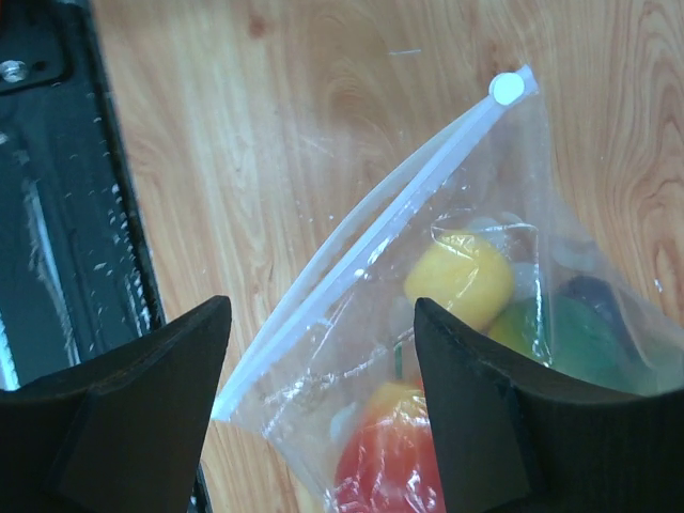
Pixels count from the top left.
Distance from the fingertips to the yellow-green fruit @ (466, 283): 13.4cm.
